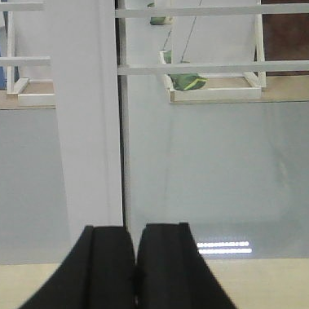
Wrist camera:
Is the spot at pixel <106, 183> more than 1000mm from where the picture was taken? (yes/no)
no
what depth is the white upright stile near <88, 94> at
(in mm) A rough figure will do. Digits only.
507
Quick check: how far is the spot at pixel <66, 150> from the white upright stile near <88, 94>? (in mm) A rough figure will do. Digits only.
85
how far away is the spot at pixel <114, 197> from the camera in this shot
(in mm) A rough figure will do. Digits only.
577
